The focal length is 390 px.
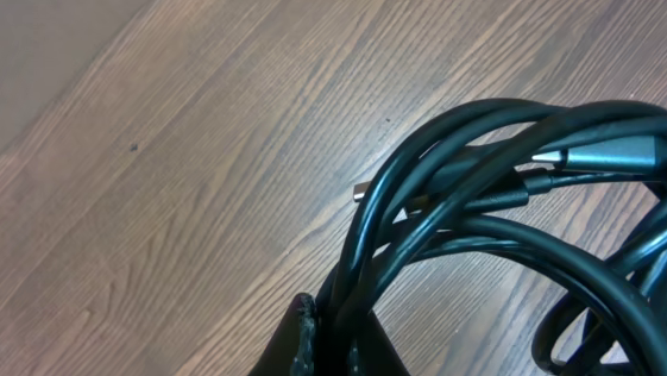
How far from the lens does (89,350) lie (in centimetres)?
40.6

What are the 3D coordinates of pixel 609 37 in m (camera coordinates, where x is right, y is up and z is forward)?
(0.258, 0.140, 0.350)

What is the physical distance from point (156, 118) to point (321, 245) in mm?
254

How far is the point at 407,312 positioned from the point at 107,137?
0.397 m

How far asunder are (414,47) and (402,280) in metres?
0.235

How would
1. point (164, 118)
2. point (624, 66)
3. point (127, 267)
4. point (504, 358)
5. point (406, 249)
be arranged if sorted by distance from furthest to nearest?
point (164, 118)
point (127, 267)
point (624, 66)
point (504, 358)
point (406, 249)

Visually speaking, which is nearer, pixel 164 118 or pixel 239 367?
pixel 239 367

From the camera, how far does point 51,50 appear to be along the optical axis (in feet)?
1.524

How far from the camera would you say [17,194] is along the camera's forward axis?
1.571 ft

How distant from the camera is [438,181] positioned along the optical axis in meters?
0.083

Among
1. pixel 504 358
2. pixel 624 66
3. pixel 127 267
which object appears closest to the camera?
pixel 504 358

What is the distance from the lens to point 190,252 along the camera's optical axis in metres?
0.403

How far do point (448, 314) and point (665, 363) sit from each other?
0.877 feet

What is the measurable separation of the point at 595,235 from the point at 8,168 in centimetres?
65.8

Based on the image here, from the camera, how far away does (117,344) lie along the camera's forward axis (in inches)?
15.73

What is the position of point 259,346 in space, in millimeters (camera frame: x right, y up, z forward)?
(-69, -148, 364)

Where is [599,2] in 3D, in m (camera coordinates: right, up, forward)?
(0.256, 0.178, 0.359)

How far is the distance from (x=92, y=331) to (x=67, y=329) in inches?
1.30

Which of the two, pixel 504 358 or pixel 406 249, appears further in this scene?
pixel 504 358

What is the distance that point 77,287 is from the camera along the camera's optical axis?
0.427 meters

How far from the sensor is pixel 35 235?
45.8 centimetres

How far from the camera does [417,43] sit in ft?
1.298
